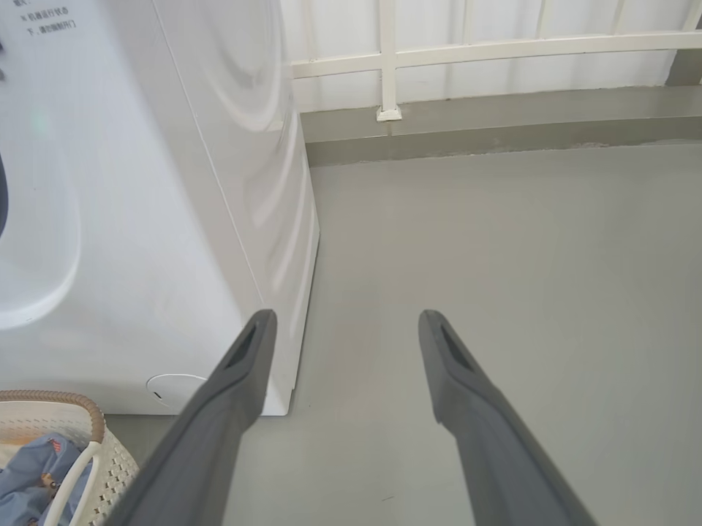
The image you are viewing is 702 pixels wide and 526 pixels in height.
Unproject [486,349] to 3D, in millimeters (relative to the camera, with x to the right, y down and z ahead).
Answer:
(195, 124, 533)

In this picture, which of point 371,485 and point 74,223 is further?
point 371,485

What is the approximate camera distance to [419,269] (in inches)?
26.36

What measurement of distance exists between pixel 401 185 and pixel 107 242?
0.729 m

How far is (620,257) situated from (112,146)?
75.6 centimetres

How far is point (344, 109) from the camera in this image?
1.045m

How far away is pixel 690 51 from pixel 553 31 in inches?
16.33

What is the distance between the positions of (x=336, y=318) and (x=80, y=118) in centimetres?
45.6

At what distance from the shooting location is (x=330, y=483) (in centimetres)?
41.6

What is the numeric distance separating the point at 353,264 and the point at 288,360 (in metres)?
0.280

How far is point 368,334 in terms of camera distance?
0.569 metres

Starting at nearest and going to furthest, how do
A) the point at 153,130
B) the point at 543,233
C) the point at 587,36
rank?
the point at 153,130
the point at 543,233
the point at 587,36

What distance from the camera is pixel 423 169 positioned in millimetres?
948

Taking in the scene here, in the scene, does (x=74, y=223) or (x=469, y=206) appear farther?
(x=469, y=206)

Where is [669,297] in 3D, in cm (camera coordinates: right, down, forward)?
(49.4, 5.4, 56.9)

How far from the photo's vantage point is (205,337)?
34.1cm

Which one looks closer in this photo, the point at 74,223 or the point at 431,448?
the point at 74,223

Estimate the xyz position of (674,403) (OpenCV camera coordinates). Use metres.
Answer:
(0.398, 0.173, 0.449)

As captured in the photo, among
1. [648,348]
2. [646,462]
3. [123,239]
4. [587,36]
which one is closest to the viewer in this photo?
[123,239]

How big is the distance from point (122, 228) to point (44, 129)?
7.7 cm

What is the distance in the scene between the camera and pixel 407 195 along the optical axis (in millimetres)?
862

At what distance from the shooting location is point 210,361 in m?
0.370

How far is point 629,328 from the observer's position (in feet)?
1.758
